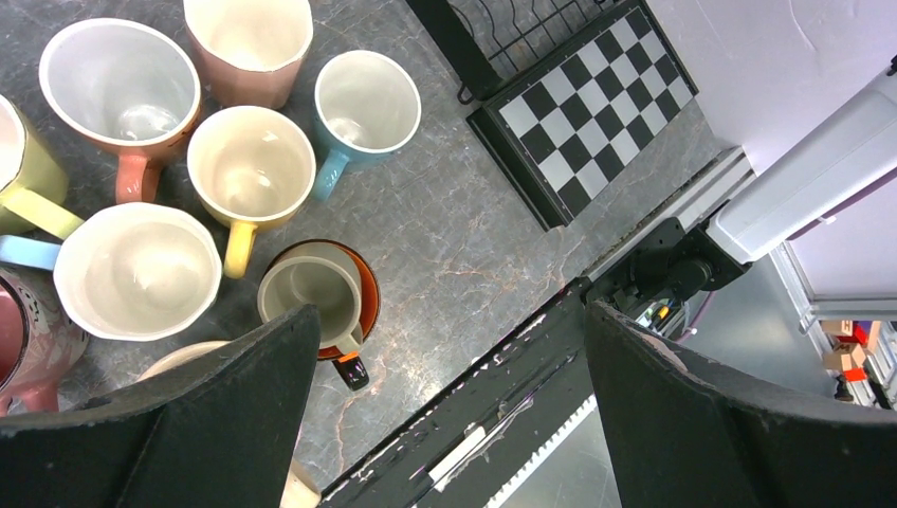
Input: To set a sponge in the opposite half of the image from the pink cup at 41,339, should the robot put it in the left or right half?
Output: right
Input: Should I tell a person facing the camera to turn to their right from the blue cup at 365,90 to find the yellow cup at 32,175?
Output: yes
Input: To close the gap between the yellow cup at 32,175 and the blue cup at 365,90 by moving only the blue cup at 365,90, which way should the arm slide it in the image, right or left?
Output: left
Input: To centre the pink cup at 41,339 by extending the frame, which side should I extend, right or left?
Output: left
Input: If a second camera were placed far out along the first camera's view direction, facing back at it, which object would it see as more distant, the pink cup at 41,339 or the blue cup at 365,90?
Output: the pink cup
